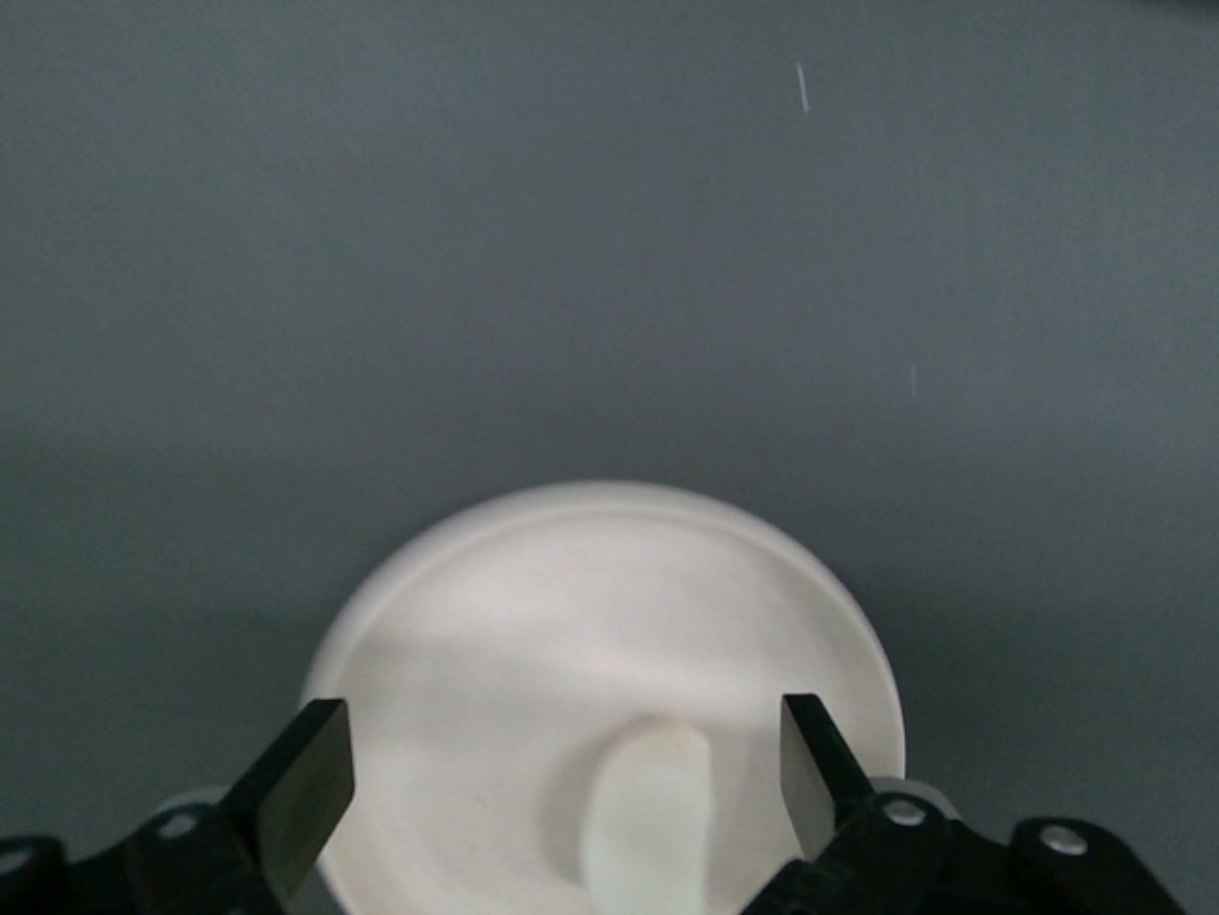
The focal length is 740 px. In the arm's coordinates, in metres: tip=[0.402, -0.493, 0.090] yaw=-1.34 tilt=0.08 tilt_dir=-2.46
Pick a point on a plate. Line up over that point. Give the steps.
Plate: at (498, 610)
Spot straight below the gripper: (576, 604)
Offset right in the image ≈ -0.027 m
Offset up in the image ≈ -0.001 m
Image right, in the arm's axes = (cos(yaw), sin(yaw)) = (cos(-1.34), sin(-1.34)) = (0.229, -0.973)
Image up, in the arm's axes = (-sin(yaw), cos(yaw)) = (0.973, 0.229)
Move = offset right × image right + offset up × image up = -0.027 × (0.229, -0.973) + (-0.001) × (0.973, 0.229) = (-0.007, 0.026) m
New position = tip + move = (0.402, -0.493) + (-0.007, 0.026) = (0.395, -0.467) m
Distance to move = √((-0.007)² + 0.026²) = 0.027 m
Lined up before moving (within 0.02 m)? 0.027 ≥ 0.02, so no
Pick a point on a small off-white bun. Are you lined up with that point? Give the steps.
Small off-white bun: at (648, 822)
Spot straight below the gripper: (576, 604)
Offset right in the image ≈ 0.024 m
Offset up in the image ≈ -0.087 m
Image right, in the arm's axes = (cos(yaw), sin(yaw)) = (cos(-1.34), sin(-1.34)) = (0.229, -0.973)
Image up, in the arm's axes = (-sin(yaw), cos(yaw)) = (0.973, 0.229)
Move = offset right × image right + offset up × image up = 0.024 × (0.229, -0.973) + (-0.087) × (0.973, 0.229) = (-0.079, -0.043) m
New position = tip + move = (0.402, -0.493) + (-0.079, -0.043) = (0.323, -0.536) m
Distance to move = √((-0.079)² + (-0.043)²) = 0.090 m
Lined up (within 0.02 m)? 0.090 ≥ 0.02, so no
